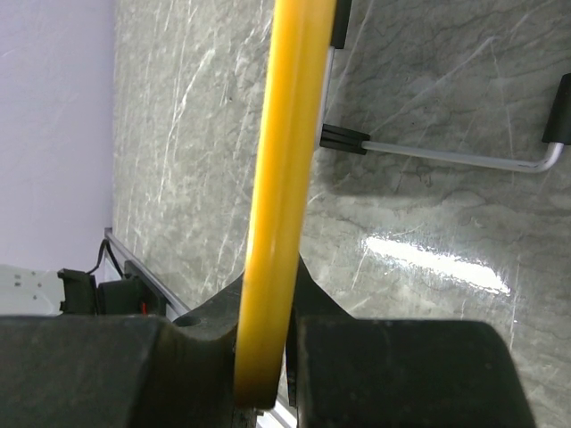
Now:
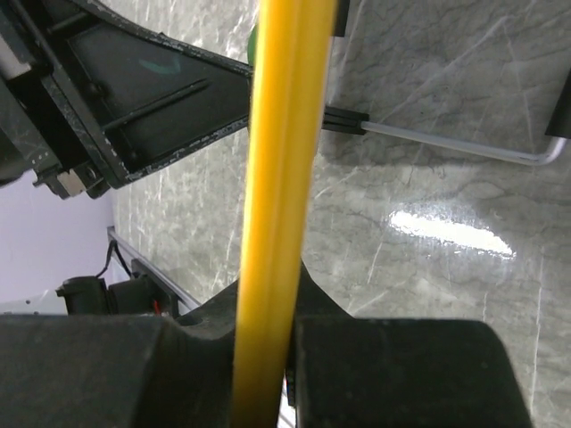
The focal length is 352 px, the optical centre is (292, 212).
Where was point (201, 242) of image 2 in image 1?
[194, 244]
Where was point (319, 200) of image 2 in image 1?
[312, 205]
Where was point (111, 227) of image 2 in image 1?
[109, 229]
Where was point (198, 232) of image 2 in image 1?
[193, 235]
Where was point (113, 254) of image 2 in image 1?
[106, 254]
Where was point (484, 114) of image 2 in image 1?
[470, 126]
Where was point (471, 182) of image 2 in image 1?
[455, 190]
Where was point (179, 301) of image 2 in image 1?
[168, 305]
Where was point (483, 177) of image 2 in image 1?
[466, 186]
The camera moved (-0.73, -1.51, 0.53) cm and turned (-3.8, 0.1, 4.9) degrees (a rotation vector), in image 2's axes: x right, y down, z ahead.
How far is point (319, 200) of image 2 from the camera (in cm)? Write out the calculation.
Match in image 1: (312, 205)
Lens distortion: small
Corrected for the turn = (312, 205) rotated by (3.8, -0.1, -4.9) degrees = (310, 180)
Disparity in y = 180 - 200 = -20 px
Pixels from centre = 180 - 212 = -32 px
Depth = (focal length * move down - pixels from centre * move ahead) / disparity = (352 * (-1.51) - (-32) * 0.53) / (-20) = (-531.52 - (-16.96)) / (-20) = -514.56 / (-20) = 25.7 cm
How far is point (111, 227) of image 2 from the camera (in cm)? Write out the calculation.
Match in image 1: (109, 229)
Lens distortion: small
Corrected for the turn = (109, 229) rotated by (3.8, -0.1, -4.9) degrees = (110, 221)
Disparity in y = 221 - 227 = -6 px, too small to triangulate
Depth by eye ≈ 80.7 cm
